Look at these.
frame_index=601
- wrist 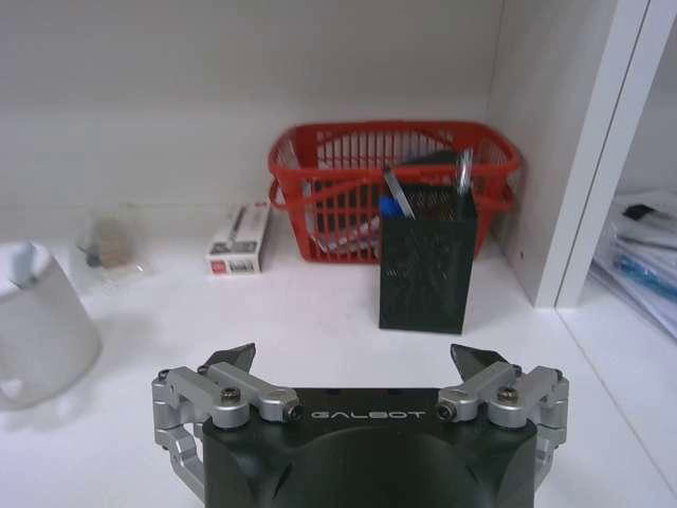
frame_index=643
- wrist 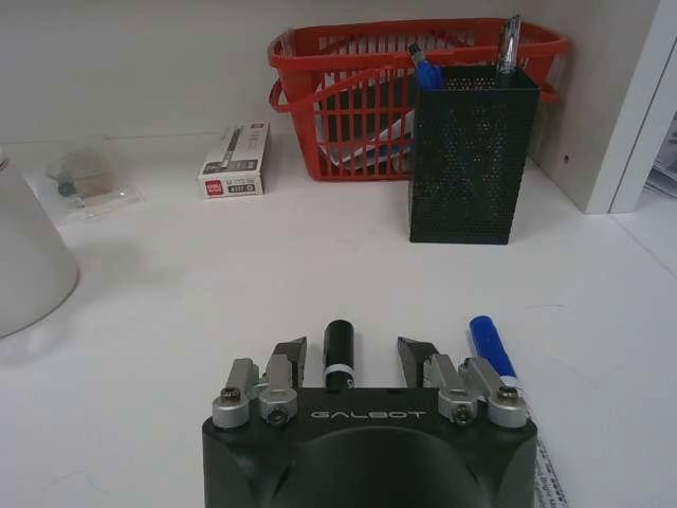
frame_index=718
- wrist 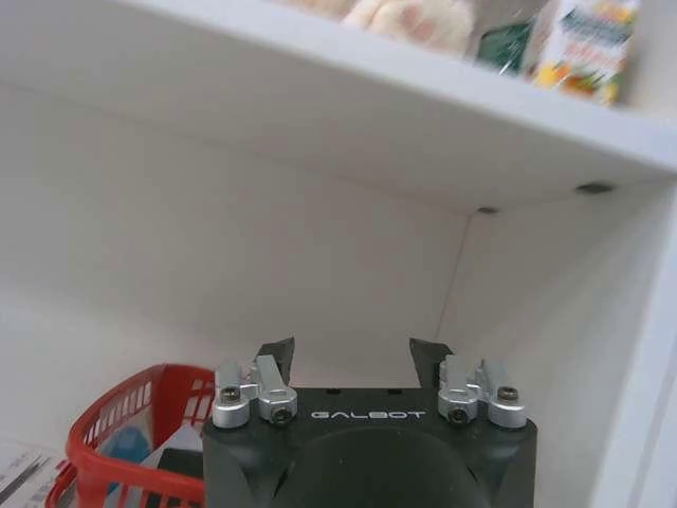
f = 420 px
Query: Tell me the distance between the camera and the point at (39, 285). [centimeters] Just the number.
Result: 40.0
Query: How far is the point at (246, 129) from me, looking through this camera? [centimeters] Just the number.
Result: 30.8
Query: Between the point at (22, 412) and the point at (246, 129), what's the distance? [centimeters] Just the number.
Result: 35.5
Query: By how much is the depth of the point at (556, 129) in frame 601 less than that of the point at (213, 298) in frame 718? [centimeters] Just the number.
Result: 6.9
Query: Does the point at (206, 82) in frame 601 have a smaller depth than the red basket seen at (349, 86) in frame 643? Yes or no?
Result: No.
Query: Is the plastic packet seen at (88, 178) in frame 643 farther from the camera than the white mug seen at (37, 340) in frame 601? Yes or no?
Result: Yes.
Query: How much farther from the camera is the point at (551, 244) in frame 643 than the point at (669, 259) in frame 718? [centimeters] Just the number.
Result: 13.0
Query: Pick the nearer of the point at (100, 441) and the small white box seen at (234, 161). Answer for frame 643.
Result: point at (100, 441)
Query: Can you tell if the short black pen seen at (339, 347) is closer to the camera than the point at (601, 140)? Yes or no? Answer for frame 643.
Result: Yes.
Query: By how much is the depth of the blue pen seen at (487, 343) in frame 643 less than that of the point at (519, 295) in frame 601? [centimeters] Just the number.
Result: 18.9
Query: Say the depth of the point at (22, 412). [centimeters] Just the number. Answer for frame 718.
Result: 40.0
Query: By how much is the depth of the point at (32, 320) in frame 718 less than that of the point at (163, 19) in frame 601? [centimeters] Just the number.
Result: 8.2
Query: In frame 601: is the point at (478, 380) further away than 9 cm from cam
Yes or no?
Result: Yes.
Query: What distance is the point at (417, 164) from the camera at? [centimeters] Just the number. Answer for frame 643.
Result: 27.5
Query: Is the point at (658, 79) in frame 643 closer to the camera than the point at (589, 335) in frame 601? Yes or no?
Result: Yes.
